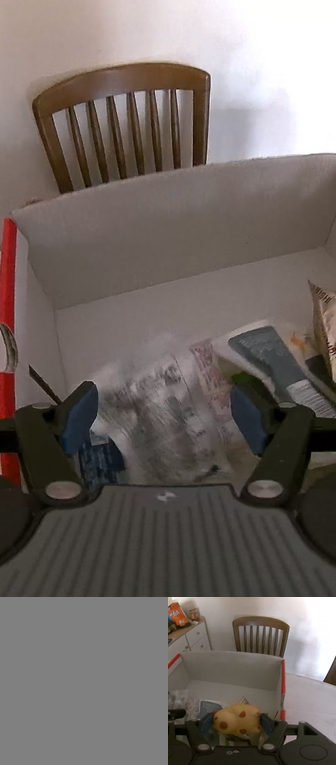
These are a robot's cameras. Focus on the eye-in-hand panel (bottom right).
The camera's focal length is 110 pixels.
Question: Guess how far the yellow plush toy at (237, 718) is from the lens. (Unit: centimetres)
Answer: 12.1 cm

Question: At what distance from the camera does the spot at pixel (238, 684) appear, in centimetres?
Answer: 30.0 cm

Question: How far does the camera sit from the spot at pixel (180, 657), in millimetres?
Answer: 253 mm

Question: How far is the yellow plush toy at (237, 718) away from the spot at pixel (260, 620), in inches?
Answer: 33.1 in

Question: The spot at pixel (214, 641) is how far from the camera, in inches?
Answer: 39.5 in

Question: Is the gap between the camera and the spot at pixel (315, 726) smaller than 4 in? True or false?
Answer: False

